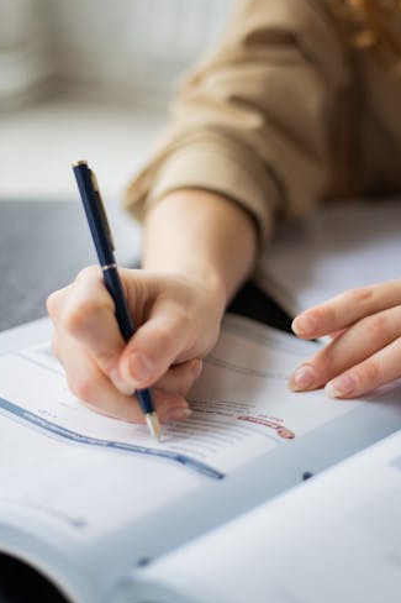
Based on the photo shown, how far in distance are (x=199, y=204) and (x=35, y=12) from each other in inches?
86.1

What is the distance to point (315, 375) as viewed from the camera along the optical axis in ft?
2.17

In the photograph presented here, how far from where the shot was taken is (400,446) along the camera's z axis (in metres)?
0.56

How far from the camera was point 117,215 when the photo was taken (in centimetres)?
99

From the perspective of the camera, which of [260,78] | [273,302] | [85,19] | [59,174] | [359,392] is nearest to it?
[359,392]

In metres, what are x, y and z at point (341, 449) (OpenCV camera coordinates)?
(0.08, 0.08, 0.59)

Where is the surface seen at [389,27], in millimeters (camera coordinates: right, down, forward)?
(183, -264, 1035)

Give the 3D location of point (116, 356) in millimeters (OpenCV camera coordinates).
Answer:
(-46, 30, 603)

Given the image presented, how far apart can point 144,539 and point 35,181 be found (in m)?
2.05

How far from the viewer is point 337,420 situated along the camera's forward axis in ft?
2.03

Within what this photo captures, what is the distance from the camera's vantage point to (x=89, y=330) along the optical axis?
1.97 ft

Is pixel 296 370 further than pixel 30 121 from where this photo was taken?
No

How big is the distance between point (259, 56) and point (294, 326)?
1.31ft

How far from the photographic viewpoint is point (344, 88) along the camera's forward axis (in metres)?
1.12

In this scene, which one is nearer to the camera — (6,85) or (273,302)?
(273,302)

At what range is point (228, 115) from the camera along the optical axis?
0.96 meters

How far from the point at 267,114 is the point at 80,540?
0.58 m

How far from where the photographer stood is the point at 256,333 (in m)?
0.75

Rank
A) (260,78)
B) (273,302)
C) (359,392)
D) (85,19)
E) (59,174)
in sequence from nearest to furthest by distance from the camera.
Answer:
(359,392), (273,302), (260,78), (59,174), (85,19)

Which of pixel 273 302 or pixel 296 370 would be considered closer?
pixel 296 370

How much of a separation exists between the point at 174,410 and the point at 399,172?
26.0 inches

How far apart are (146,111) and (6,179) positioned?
635mm

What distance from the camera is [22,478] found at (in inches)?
21.2
